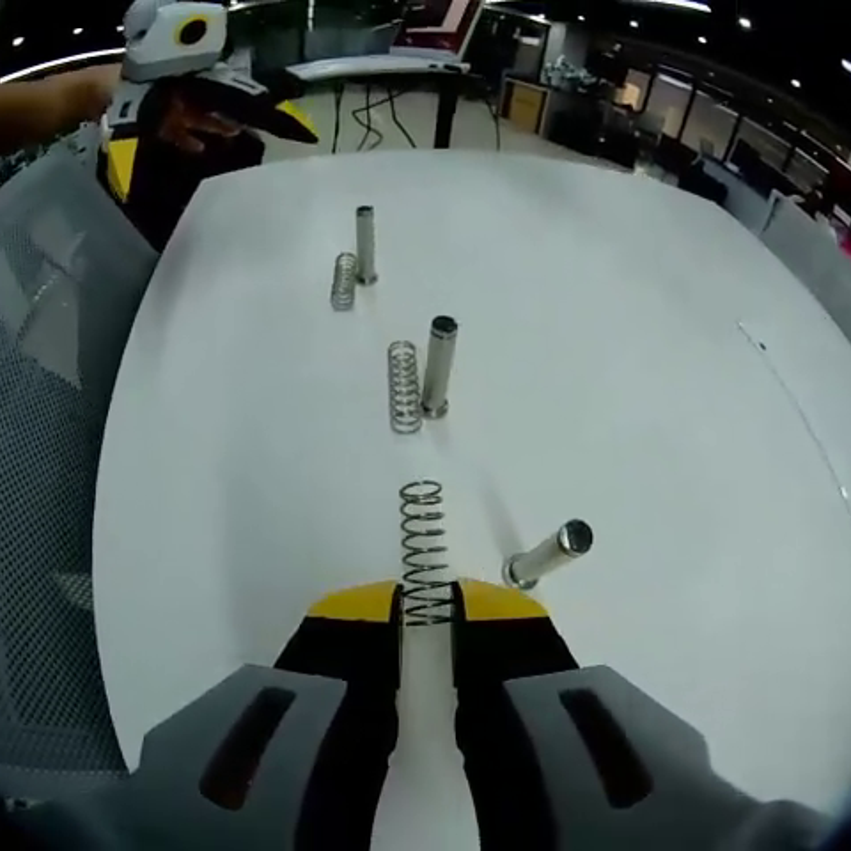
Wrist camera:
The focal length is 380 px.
The picture puts the spring at (437, 610) at a depth of 5.5 in.
A straight line from the spring at (437, 610) to the coil at (346, 270) would be 8.9 in long.
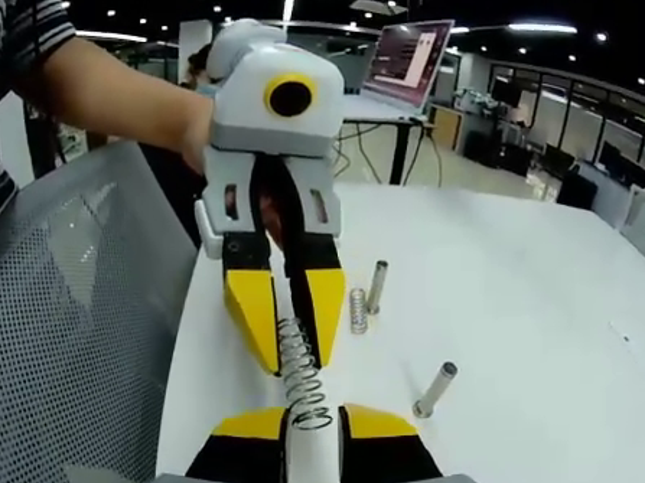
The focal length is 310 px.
The picture puts the laptop at a depth of 24.0 in.
A straight line from the laptop at (398, 84) to the spring at (299, 366) would be 28.9 in long.
